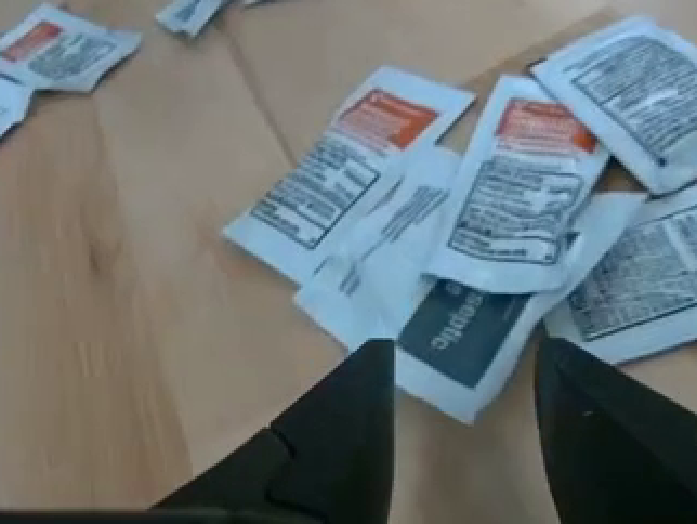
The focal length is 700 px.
<question>To keep the dark blue-grey label at (x=455, y=332) from colliding with the white packet at (x=663, y=102), which sideways direction in the image should it not be moved, right or left?</question>
<answer>right</answer>
<question>Swinging the camera right or left: which one points it more at the dark blue-grey label at (x=455, y=332)?</question>
<answer>right</answer>
<question>If y counts upward from the bottom of the image, does min(y of the dark blue-grey label at (x=455, y=332), y of the white packet at (x=663, y=102)) equal the y of the dark blue-grey label at (x=455, y=332)?</question>
<answer>yes</answer>
